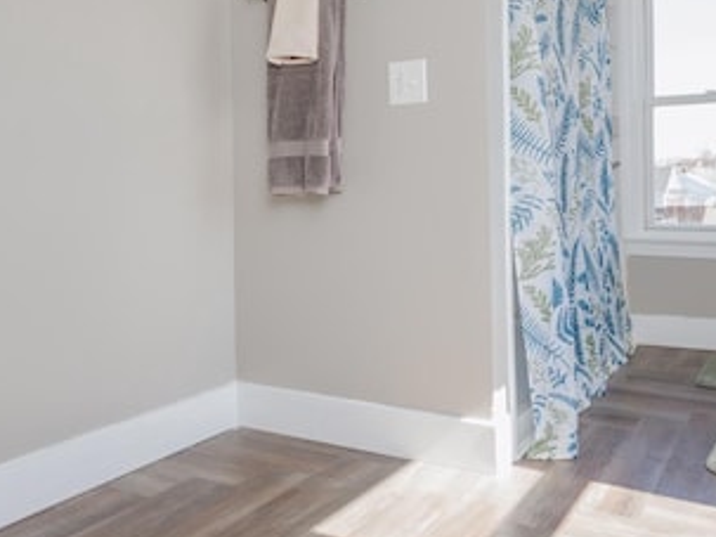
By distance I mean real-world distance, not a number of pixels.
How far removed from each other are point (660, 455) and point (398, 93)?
1.38 meters

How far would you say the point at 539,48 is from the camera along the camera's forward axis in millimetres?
2328

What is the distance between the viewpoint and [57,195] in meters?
2.09

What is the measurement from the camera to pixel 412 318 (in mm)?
2246

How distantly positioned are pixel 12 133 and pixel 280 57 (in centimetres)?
78

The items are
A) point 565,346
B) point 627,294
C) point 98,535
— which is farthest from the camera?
point 627,294

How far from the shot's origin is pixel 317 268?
2434 mm

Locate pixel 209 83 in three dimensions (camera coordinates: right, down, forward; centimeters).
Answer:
(-50, -64, 249)

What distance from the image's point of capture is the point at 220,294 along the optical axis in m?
2.60

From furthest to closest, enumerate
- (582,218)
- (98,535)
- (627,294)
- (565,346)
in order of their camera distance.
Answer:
(627,294), (582,218), (565,346), (98,535)

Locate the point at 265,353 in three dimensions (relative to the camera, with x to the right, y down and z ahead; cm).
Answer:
(-30, 28, 260)

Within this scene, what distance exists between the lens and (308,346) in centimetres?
249

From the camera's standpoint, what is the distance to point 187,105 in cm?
242

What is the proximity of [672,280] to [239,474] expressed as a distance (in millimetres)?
2317

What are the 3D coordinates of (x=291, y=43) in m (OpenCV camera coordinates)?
(-0.20, -0.71, 2.25)

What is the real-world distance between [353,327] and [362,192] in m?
0.44

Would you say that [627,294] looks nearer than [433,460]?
No

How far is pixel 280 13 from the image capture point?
2.28 meters

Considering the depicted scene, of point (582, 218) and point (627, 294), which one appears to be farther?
point (627, 294)

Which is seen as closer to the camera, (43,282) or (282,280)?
(43,282)

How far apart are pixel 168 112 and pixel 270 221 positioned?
484mm

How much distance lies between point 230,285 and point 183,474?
645 millimetres

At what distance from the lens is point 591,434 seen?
7.86ft
